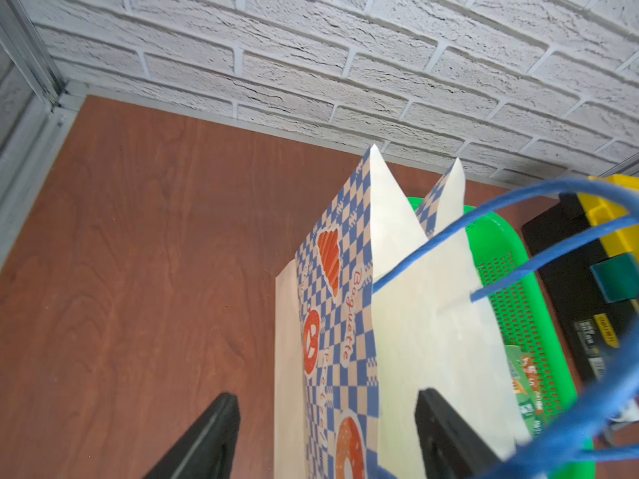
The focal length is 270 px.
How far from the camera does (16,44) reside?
39.6cm

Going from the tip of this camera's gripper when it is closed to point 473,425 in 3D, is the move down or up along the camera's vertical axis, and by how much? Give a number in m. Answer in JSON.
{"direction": "down", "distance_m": 0.054}

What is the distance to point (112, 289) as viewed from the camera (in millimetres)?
344

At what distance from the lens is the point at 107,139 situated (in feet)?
1.411

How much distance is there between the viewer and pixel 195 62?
44.7 cm

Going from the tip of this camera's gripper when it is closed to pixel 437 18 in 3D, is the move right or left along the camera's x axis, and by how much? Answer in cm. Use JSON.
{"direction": "right", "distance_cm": 16.7}

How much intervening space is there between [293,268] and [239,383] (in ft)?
0.488

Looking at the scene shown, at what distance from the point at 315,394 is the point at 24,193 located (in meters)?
0.465

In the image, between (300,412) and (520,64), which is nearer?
(300,412)

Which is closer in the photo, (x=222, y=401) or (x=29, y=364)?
(x=222, y=401)

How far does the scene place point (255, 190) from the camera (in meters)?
0.457

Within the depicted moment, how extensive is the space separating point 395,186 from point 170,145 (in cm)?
40.1

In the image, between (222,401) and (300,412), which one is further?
(300,412)

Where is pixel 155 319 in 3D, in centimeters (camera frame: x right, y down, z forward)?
(-20.4, 9.4, 34.1)

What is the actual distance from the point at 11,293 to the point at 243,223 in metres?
0.269

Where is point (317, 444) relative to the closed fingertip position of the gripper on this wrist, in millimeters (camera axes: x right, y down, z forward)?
(-5, 97, 111)

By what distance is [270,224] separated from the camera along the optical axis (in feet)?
1.430

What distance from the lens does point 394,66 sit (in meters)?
0.447

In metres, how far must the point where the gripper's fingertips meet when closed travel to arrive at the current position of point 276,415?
0.280

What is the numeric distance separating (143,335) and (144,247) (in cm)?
11.1

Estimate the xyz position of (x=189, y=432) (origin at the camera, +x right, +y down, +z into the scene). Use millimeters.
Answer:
(-34, 48, 70)

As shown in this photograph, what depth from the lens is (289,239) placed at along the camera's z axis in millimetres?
434

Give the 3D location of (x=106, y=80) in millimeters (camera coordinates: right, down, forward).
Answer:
(-357, -250, 474)

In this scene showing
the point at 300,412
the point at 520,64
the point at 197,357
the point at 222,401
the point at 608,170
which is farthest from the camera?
the point at 608,170

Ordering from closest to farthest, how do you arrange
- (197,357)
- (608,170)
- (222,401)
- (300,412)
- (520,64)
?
(222,401) → (300,412) → (197,357) → (520,64) → (608,170)

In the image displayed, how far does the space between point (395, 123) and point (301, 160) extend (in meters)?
0.205

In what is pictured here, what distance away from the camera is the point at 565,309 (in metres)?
0.490
